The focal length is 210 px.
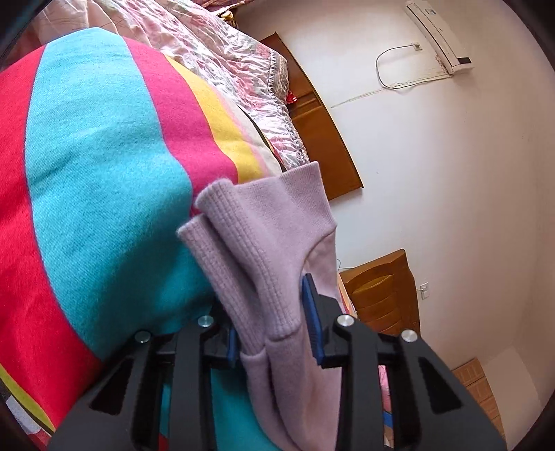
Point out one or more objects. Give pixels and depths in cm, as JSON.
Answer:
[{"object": "pants", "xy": [264, 243], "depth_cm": 8.4}]

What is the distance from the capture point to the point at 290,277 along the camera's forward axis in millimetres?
98

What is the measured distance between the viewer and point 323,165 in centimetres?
150.5

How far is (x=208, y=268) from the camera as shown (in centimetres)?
7.3

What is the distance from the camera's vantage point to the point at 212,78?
631 millimetres

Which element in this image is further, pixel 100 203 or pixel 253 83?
pixel 253 83

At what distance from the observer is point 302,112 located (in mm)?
1430

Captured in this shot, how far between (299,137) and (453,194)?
140.5 centimetres

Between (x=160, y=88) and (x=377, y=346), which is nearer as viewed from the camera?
(x=377, y=346)

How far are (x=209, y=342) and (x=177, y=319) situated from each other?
0.066 feet

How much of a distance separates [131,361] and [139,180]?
0.208 ft

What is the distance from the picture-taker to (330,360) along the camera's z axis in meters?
0.062

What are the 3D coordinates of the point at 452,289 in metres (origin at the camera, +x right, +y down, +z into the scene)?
(1.794, 0.624, 1.564)

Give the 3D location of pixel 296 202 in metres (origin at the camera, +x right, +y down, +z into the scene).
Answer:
(0.014, -0.018, 0.147)

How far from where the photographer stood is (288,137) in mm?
1186

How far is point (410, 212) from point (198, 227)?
1.808 meters

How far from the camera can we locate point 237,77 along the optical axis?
97.3 centimetres

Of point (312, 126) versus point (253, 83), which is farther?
point (312, 126)
